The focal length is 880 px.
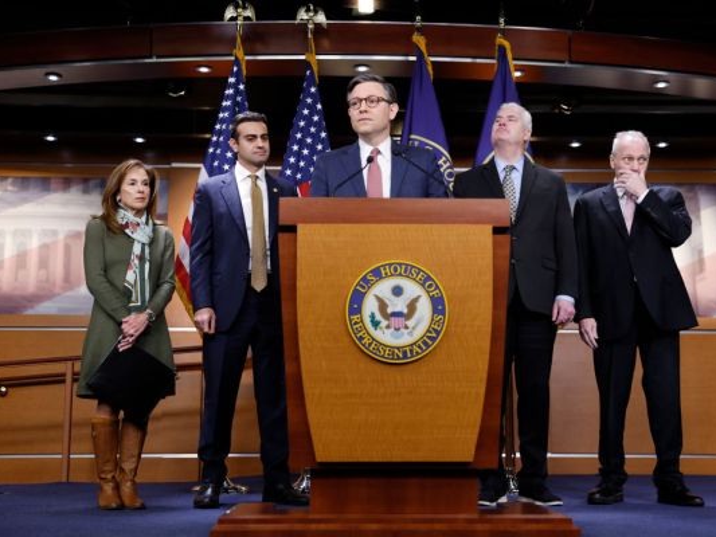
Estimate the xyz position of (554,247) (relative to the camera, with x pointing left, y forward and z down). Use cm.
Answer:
(-79, 353, -8)

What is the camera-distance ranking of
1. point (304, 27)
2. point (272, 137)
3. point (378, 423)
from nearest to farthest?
point (378, 423), point (304, 27), point (272, 137)

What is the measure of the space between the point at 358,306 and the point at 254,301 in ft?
4.22

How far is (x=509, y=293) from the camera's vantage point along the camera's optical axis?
3404 millimetres

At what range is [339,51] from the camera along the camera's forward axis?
5.19m

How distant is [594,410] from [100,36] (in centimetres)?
402

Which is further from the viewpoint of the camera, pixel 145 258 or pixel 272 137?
pixel 272 137

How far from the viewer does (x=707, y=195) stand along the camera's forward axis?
6.37 metres

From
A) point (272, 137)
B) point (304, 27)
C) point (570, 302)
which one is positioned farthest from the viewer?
point (272, 137)

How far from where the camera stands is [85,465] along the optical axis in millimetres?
6017

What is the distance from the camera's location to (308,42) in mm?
5131

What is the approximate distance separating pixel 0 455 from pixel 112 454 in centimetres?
277

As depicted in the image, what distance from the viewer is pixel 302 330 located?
96.1 inches

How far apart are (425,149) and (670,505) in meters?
1.78

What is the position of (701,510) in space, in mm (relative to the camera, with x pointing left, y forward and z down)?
(-1350, 3448, 952)

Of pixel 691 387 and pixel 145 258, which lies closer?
pixel 145 258

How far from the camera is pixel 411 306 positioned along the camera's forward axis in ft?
7.93

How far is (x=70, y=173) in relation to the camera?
6.47 metres

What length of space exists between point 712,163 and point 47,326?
4.88m

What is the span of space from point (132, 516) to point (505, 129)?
83.3 inches

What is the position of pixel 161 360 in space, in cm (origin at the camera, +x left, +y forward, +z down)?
(83, 376, 39)

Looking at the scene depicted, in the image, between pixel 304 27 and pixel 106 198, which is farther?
pixel 304 27

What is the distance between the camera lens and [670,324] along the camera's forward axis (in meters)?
3.72
